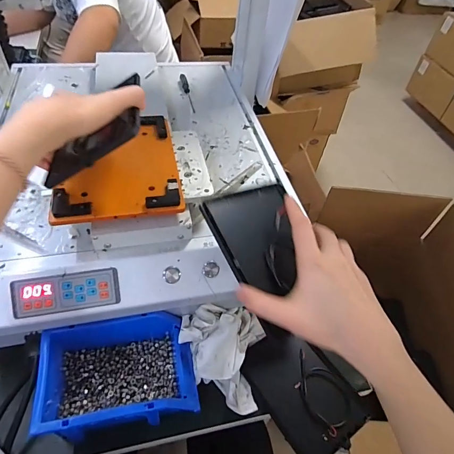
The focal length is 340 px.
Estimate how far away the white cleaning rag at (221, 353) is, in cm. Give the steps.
Edges: (240, 307), (240, 415)
True size across the view ≈ 14.7 cm
Size in pixels = 415 - 307 = 108 px
Distance from the camera = focal length * true size / size in pixels = 340 * 14.7 / 108 = 46.3 cm
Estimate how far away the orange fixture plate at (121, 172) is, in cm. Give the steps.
Edges: (50, 203), (185, 203)
True size across the view ≈ 17.8 cm
Size in pixels = 185 - 50 = 135 px
Distance from the camera = focal length * true size / size in pixels = 340 * 17.8 / 135 = 44.8 cm
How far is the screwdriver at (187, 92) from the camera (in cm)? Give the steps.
Edges: (182, 73), (192, 112)
True size across the view ≈ 7.9 cm
Size in pixels = sqrt((192 - 182)^2 + (112 - 73)^2) = 40 px
Distance from the camera = focal length * true size / size in pixels = 340 * 7.9 / 40 = 67.2 cm
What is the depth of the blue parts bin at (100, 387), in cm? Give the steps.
Edges: (34, 396), (193, 368)
True size across the view ≈ 20.4 cm
Size in pixels = sqrt((193 - 34)^2 + (396 - 368)^2) = 161 px
Distance from the camera = focal length * true size / size in pixels = 340 * 20.4 / 161 = 43.1 cm
